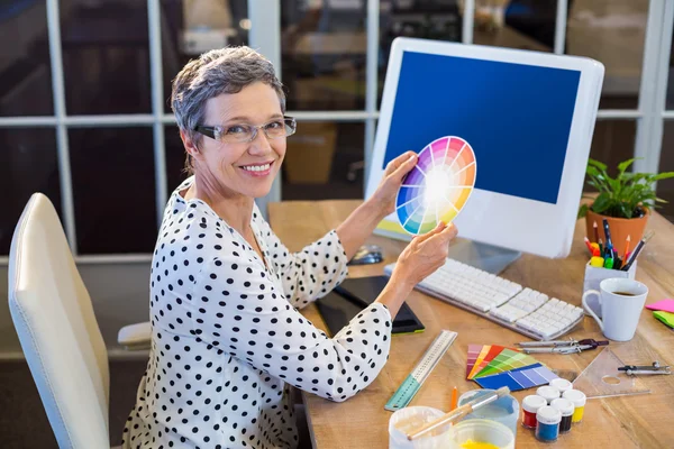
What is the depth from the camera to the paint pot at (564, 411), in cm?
130.0
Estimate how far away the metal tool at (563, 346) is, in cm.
156.8
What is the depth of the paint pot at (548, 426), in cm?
127.5
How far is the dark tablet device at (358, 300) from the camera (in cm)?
176.4
